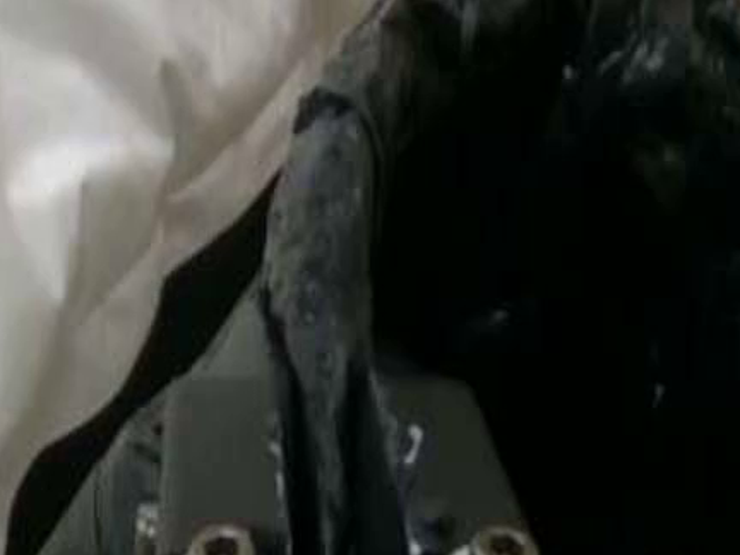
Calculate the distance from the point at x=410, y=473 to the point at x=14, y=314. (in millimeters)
That's roughly 257 mm.
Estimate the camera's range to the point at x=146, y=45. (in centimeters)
About 42.0 cm from the camera.
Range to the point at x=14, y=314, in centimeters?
Close to 30.8 cm.
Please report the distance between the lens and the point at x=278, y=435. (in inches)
Around 3.9 in.
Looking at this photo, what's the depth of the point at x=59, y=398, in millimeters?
Roughly 354 mm.
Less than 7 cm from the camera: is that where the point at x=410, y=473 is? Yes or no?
no
